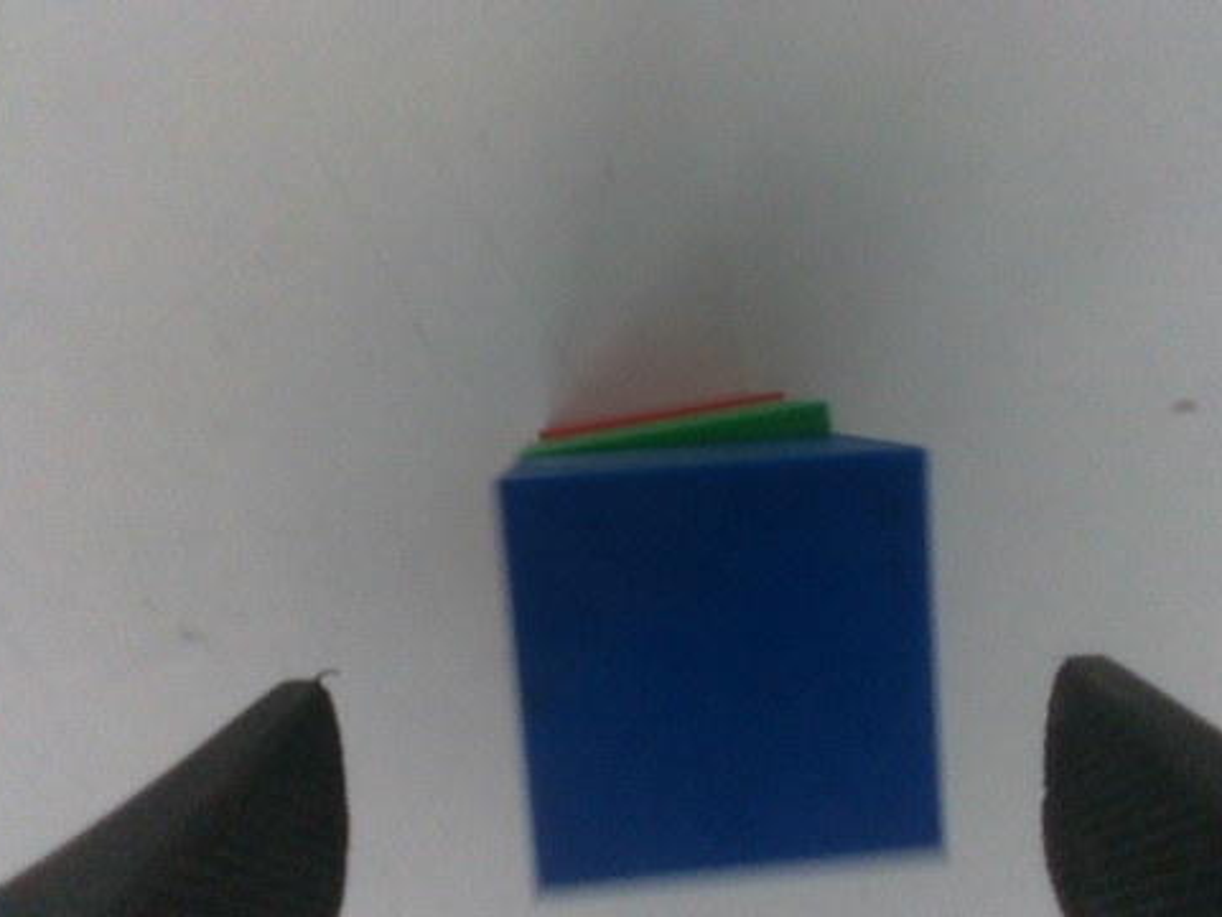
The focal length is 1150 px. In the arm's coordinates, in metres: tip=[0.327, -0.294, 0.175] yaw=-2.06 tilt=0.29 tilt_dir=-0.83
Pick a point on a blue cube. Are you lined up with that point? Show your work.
Blue cube: at (721, 561)
Going straight down, the gripper lands at: (662, 672)
Offset right in the picture ≈ 0.008 m
Offset up in the picture ≈ 0.015 m
Picture right, in the arm's axes = (cos(yaw), sin(yaw)) = (cos(-2.06), sin(-2.06)) = (-0.470, -0.883)
Picture up, in the arm's axes = (-sin(yaw), cos(yaw)) = (0.883, -0.470)
Move = offset right · picture right + offset up · picture up = 0.008 · (-0.470, -0.883) + 0.015 · (0.883, -0.470) = (0.009, -0.014) m
Goal = tip + move = (0.327, -0.294) + (0.009, -0.014) = (0.336, -0.308) m
Distance to move = √(0.009² + (-0.014)²) = 0.017 m
Lined up (within 0.02 m)? 0.017 < 0.02, so yes
